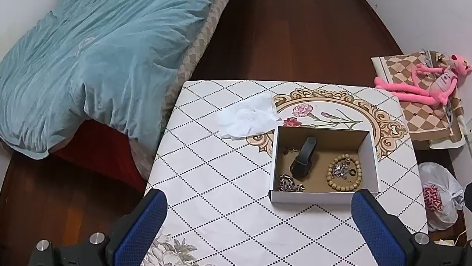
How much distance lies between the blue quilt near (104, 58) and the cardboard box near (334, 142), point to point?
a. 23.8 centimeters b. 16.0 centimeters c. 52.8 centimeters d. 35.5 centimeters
c
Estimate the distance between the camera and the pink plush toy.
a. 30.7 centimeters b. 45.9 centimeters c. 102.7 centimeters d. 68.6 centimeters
d
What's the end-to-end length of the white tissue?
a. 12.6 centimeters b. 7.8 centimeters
a
